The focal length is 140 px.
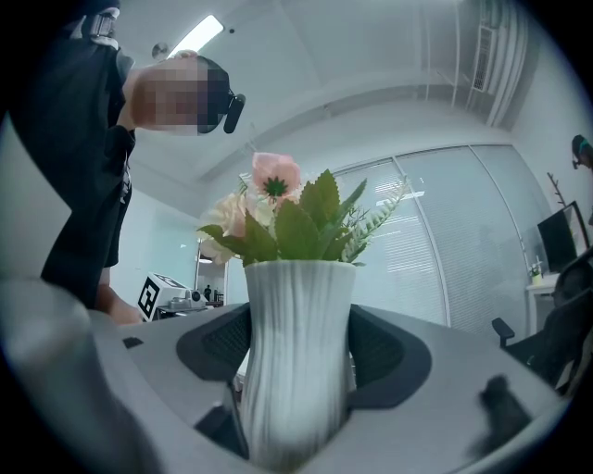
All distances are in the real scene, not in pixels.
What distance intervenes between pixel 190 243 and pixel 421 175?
3321 mm

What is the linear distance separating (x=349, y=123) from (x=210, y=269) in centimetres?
298.2

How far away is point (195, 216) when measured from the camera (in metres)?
2.322

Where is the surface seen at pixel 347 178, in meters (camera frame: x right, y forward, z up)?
(0.531, 1.375, 0.618)

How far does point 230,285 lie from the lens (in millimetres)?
1559

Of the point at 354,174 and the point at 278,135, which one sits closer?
the point at 354,174

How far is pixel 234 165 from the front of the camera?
237.2 cm

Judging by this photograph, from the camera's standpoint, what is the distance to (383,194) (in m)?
1.162

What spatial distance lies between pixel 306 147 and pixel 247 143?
949mm

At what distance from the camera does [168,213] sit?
192.7 centimetres

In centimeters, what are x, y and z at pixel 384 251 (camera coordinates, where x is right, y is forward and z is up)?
(70.4, 102.1, -12.1)

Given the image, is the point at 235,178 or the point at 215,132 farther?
the point at 235,178

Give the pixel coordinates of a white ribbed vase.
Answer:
[297,356]

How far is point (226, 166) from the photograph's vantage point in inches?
92.41

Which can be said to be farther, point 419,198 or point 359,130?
point 359,130

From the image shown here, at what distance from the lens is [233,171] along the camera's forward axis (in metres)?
2.366

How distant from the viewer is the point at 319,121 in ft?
6.028

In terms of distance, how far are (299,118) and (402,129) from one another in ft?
4.813
